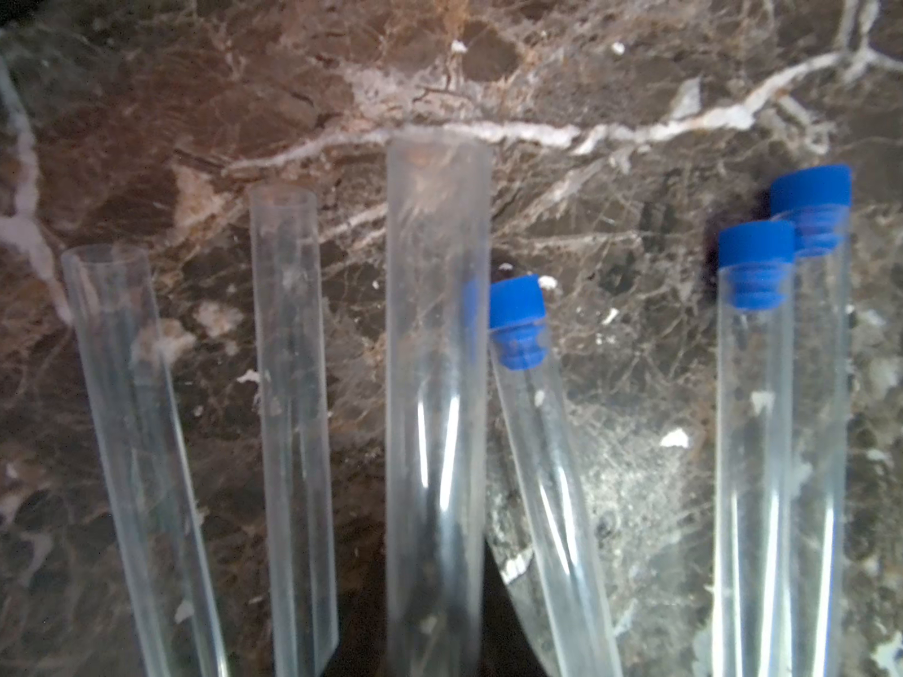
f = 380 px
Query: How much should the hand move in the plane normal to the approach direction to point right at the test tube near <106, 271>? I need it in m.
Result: left: 0.07 meters / up: 0.06 meters
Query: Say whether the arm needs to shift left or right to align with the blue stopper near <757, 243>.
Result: right
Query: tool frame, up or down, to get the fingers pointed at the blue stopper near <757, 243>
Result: up
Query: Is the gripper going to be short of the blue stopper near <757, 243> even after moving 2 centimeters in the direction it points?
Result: yes
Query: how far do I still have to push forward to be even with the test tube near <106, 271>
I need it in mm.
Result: about 23 millimeters
